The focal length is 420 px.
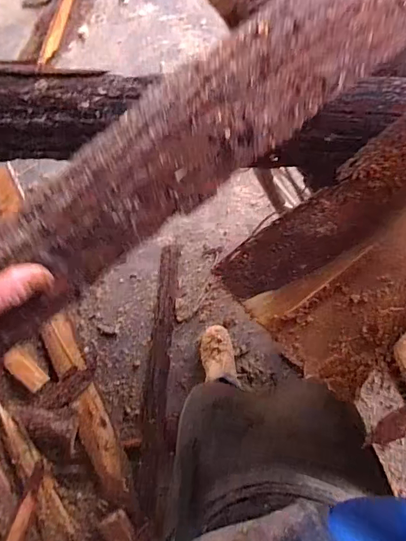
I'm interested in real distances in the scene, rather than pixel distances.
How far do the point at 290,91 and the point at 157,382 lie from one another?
43.99 inches

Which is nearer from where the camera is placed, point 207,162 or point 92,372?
point 207,162

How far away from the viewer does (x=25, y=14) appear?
4.532ft

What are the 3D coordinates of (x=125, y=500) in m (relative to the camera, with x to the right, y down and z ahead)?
(-0.242, 0.715, 1.300)

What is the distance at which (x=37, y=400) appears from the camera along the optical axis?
1.339 m

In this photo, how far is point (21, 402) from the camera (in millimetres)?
1346

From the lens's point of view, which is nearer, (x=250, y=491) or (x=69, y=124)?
(x=69, y=124)

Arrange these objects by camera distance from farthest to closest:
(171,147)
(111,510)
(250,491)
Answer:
(111,510) > (250,491) > (171,147)

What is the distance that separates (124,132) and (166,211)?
0.068 m

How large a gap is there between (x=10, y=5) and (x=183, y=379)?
1340mm

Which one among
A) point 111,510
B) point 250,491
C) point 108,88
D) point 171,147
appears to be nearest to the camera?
point 171,147

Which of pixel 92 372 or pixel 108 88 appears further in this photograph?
pixel 92 372

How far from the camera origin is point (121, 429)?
131.7cm

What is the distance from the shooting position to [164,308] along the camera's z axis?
4.351 ft

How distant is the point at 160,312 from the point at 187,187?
3.366 ft

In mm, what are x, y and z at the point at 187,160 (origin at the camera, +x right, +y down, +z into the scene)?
(-12, -86, 325)

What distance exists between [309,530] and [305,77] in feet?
1.166

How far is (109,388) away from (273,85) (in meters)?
1.180

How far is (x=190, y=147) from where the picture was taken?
1.062ft

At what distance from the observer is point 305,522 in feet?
1.098

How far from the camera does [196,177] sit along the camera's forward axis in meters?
0.330

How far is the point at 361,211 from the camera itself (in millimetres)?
418

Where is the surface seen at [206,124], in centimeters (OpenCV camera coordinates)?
(0.3, -11.3, 32.3)
